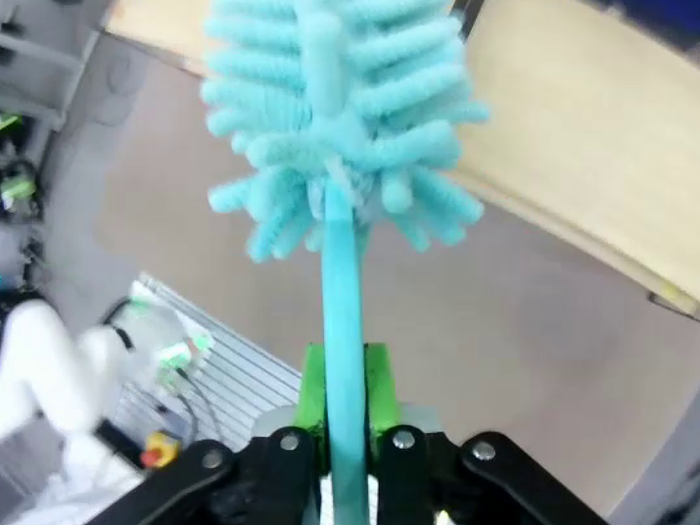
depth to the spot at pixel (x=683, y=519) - 128.7 centimeters.
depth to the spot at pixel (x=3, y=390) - 67.4 centimeters.
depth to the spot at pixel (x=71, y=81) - 194.8 centimeters.
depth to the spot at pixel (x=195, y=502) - 8.8 centimeters.
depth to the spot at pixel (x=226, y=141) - 81.6 centimeters.
